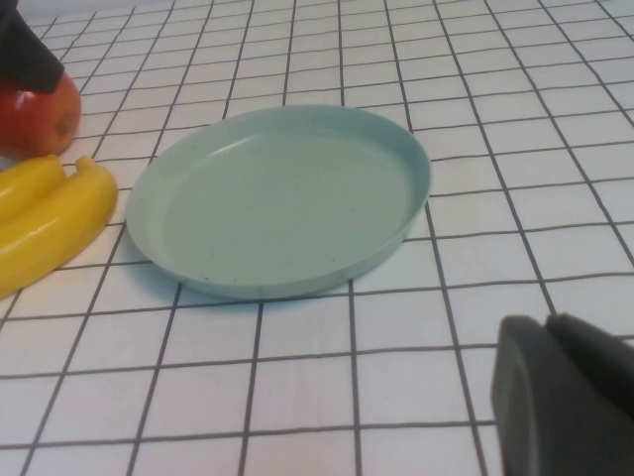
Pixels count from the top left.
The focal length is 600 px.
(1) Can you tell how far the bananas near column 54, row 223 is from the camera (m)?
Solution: 0.360 meters.
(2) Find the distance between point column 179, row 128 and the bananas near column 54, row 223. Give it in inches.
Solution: 6.2 inches.
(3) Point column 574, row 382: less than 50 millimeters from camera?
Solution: No.
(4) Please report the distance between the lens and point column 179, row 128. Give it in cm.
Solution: 48.5 centimeters.
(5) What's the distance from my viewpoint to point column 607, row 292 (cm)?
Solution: 29.9 centimeters.
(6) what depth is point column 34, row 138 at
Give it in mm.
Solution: 434 millimeters.
